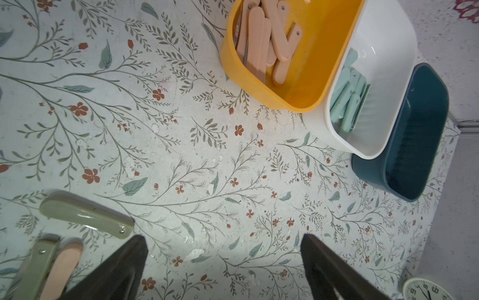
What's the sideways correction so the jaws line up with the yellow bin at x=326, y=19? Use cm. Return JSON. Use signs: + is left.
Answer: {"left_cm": -17.3}
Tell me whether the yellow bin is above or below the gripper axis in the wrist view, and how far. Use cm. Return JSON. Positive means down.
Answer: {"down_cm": -14.5}
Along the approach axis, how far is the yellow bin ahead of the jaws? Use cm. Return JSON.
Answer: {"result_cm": 29.3}
